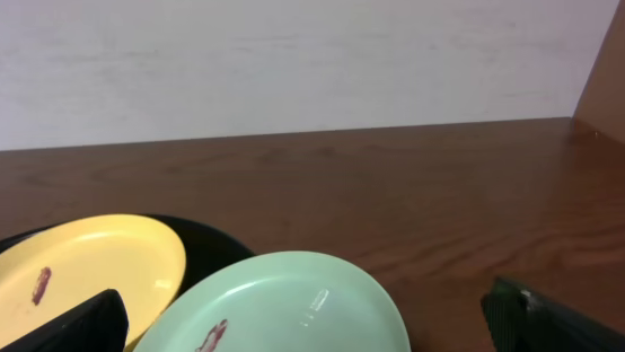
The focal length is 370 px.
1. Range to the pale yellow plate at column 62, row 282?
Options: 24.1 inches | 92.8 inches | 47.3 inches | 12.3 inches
12.3 inches
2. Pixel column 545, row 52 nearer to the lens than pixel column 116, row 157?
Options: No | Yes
No
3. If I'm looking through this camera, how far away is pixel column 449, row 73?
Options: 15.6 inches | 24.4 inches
24.4 inches
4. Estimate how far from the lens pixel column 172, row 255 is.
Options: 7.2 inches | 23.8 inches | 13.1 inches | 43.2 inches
13.1 inches
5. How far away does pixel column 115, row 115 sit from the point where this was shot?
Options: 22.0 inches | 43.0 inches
22.0 inches
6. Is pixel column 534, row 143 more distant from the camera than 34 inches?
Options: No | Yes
No
